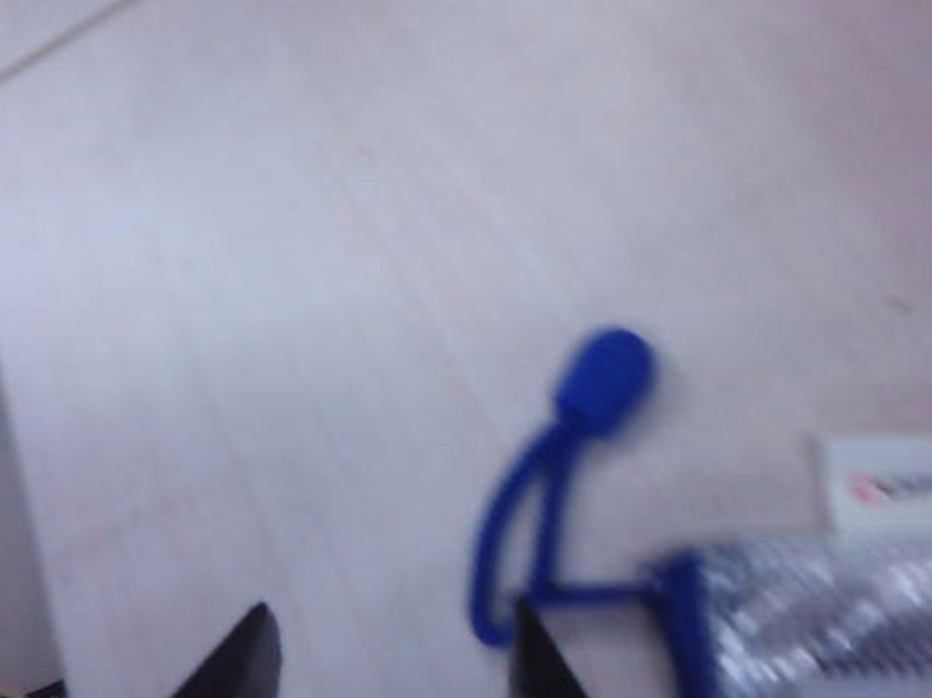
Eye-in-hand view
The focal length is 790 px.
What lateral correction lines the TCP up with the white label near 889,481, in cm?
7.9 cm right
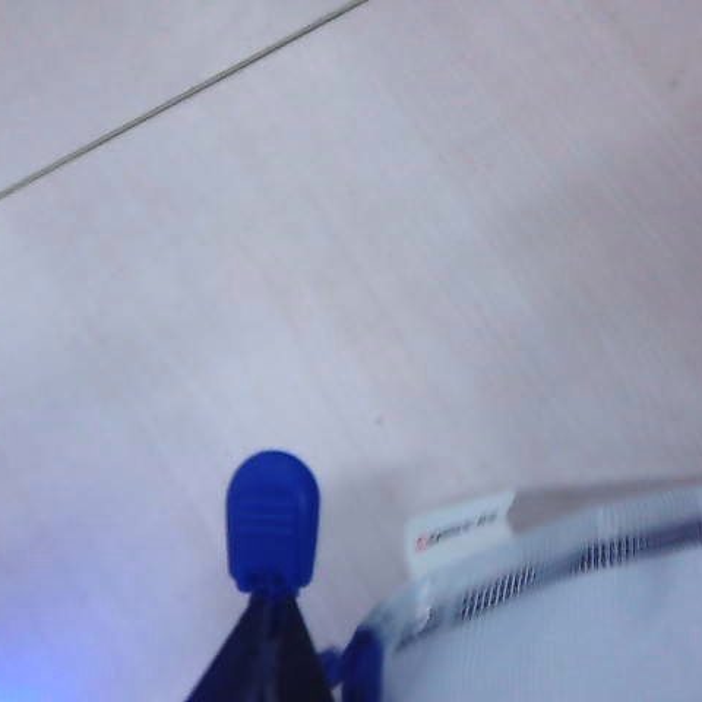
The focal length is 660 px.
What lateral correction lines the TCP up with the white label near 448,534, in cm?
4.6 cm right
